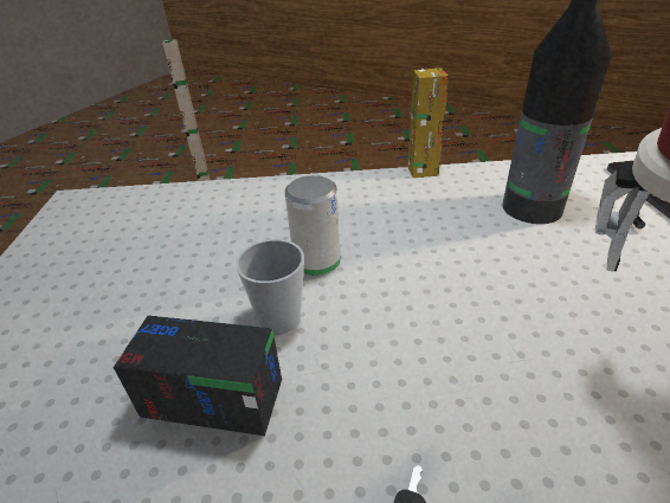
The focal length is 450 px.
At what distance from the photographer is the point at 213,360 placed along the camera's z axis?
16.11 inches

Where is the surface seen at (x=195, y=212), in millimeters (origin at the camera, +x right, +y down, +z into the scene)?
(-234, -66, 756)

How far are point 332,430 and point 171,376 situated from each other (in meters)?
0.160

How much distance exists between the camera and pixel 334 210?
22.29 inches

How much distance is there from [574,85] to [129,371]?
0.589 metres

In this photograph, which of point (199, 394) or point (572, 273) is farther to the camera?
point (572, 273)

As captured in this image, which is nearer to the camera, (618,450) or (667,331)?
(618,450)

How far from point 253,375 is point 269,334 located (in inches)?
1.86

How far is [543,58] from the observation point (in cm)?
56.4

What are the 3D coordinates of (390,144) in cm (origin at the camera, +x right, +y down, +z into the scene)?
(33.7, -65.7, 280.0)

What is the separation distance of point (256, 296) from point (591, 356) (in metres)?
0.364

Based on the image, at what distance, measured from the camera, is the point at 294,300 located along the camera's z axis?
509 mm

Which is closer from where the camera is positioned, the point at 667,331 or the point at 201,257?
the point at 667,331

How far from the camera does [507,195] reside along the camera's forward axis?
70.3 centimetres

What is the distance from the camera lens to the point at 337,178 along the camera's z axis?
824 mm

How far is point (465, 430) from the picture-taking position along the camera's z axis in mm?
437

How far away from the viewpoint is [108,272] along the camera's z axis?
0.641m
